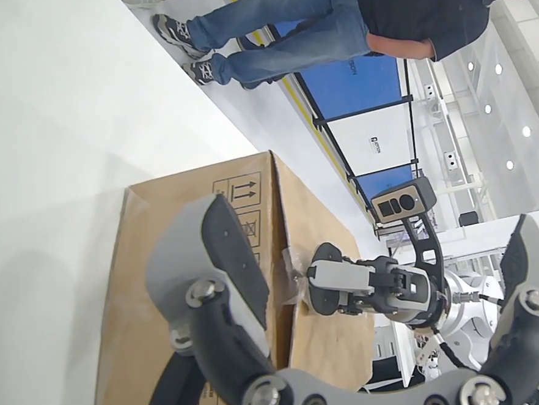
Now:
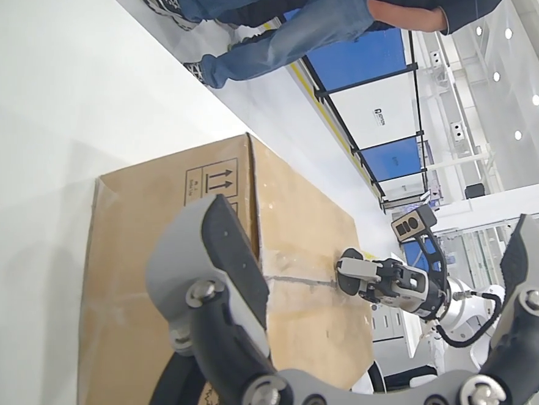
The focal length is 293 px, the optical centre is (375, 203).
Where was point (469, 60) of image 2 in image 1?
[461, 93]
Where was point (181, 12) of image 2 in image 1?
[191, 42]
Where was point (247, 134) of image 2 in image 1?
[269, 152]
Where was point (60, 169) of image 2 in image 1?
[96, 177]
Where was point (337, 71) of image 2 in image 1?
[336, 100]
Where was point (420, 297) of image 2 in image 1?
[420, 308]
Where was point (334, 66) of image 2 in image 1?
[333, 96]
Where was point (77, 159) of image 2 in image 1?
[111, 170]
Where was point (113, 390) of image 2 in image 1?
[134, 381]
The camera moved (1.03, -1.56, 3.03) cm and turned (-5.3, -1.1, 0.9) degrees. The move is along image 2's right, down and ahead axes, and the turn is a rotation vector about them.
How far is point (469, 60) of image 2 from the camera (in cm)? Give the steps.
Match in image 1: (461, 93)
Lens distortion: small
Without the rotation = (461, 93) rotated by (5.3, 1.1, -0.9) degrees = (469, 59)
Shift in y = 59 - 60 = -1 px, too small to triangulate
Depth ~ 584.3 cm
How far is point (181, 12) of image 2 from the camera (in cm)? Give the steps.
Match in image 1: (191, 42)
Lens distortion: too large to triangulate
Depth ~ 129.4 cm
